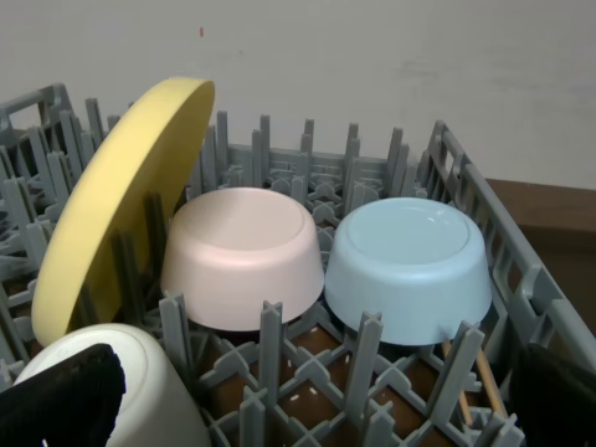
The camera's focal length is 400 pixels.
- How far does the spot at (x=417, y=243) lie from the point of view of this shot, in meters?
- 0.255 meters
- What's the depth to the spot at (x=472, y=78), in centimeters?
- 53.2 centimeters
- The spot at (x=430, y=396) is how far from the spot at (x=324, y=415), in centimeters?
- 6.7 centimeters
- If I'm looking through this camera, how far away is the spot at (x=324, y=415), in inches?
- 9.9 inches
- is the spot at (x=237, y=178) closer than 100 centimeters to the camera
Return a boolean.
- True
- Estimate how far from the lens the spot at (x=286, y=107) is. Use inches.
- 22.8 inches
